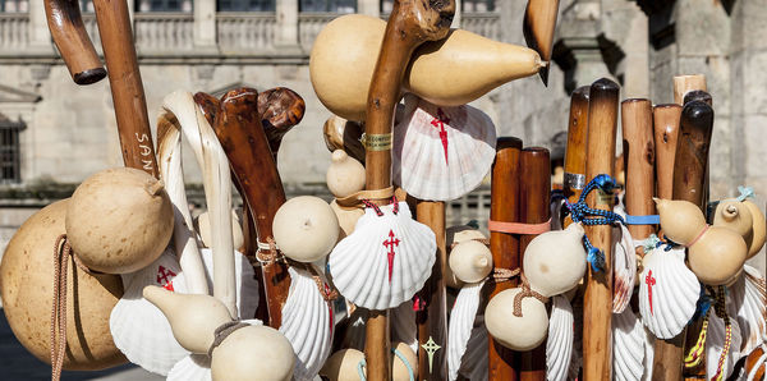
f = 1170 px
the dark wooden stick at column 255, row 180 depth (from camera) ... 1230 millimeters
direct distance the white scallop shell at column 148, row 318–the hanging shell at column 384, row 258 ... 246 millimeters
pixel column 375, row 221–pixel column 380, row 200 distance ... 34 millimeters
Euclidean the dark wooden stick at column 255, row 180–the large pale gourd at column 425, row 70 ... 213 millimeters
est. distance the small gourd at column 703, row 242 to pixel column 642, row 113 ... 172 millimeters
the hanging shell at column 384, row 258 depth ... 1182 millimeters
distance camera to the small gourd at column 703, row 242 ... 1244 millimeters
